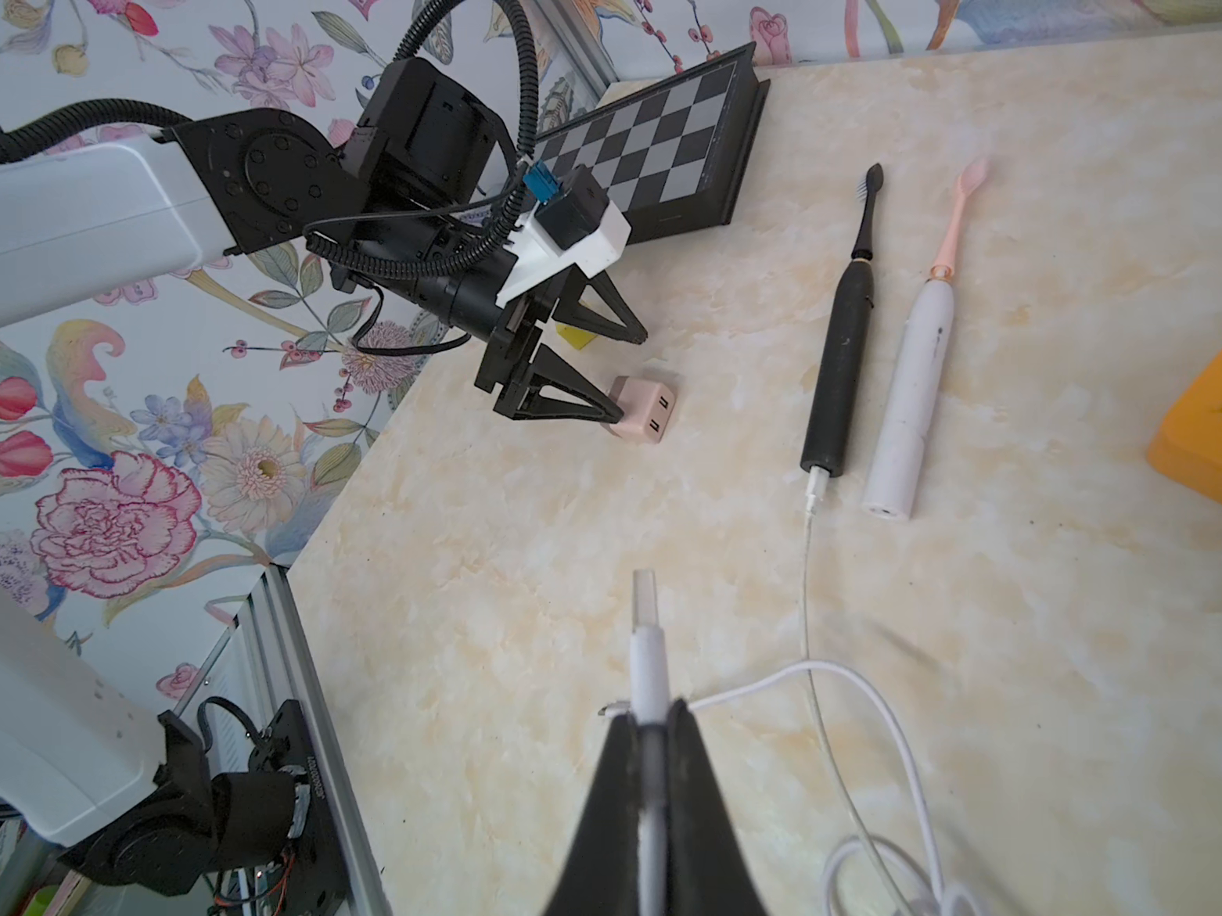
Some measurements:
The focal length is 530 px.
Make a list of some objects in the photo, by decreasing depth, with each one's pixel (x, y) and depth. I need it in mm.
1. black checkered box: [672, 153], 469 mm
2. black electric toothbrush: [832, 408], 308 mm
3. white pink electric toothbrush: [893, 475], 277 mm

